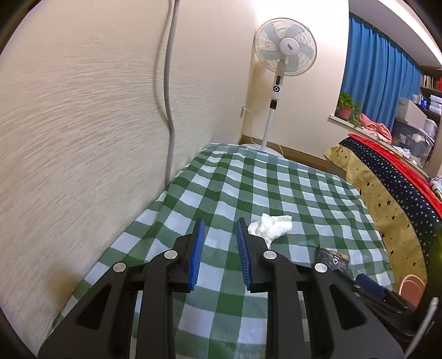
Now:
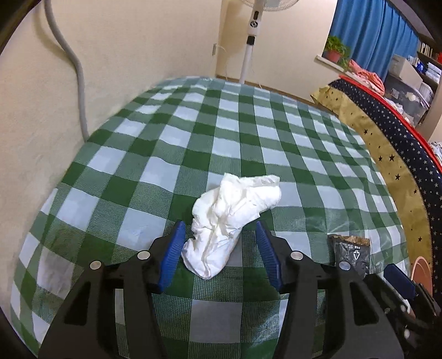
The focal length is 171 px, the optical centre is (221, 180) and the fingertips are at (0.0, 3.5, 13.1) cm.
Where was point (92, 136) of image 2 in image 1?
[175, 180]
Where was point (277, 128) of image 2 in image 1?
[292, 188]
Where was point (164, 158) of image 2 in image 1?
[226, 202]
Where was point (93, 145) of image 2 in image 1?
[179, 187]
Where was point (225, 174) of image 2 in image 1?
[263, 213]
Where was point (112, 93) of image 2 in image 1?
[183, 150]
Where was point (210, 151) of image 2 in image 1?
[252, 202]
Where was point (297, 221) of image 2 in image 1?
[301, 242]
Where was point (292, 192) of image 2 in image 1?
[299, 226]
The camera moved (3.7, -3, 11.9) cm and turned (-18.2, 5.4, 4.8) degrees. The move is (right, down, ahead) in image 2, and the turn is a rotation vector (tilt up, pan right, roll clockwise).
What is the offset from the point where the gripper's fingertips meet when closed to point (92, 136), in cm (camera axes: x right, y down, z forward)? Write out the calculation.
Same point in image 1: (175, 180)
Lens distortion: too large to triangulate
Estimated depth ≈ 14.7 cm
Right of the camera ≈ -14.5 cm
Down from the camera ≈ -5.0 cm
Offset = (right, down, depth) − fingertips = (-14.5, -5.0, 14.7) − (0.0, 3.5, 13.1) = (-14.5, -8.5, 1.6) cm
Is that point where the fingertips would close? no
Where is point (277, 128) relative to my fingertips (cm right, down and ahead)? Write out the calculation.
Same point in image 1: (292, 188)
Lens distortion: small
Without the rotation = (292, 188) rotated by (18.2, -5.4, -4.8) degrees = (274, 128)
Disparity in x = 274 − 277 = -3 px, too small to triangulate
Estimated depth ≈ 24.7 cm
Right of the camera ≈ 8.7 cm
Down from the camera ≈ -8.1 cm
Offset = (right, down, depth) − fingertips = (8.7, -8.1, 24.7) − (0.0, 3.5, 13.1) = (8.7, -11.6, 11.6) cm
Is that point where the fingertips would close? no
